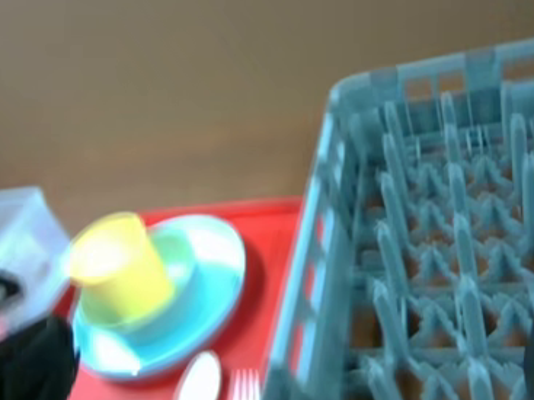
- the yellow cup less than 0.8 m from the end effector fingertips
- yes
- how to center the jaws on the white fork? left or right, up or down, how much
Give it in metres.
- left 0.041 m, down 0.236 m
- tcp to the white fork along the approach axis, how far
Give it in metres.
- 0.188 m
